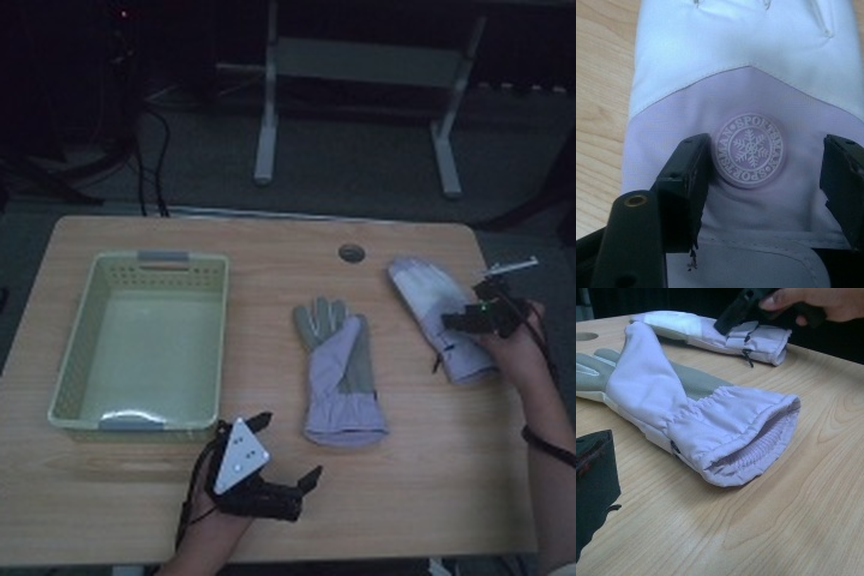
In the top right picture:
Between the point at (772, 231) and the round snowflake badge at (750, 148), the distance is 3.2 centimeters.
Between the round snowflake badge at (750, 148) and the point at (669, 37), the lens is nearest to the round snowflake badge at (750, 148).
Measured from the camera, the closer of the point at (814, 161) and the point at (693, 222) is the point at (693, 222).
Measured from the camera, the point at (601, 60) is 15.8 centimeters away.
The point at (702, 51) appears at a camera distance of 11.4 centimeters.
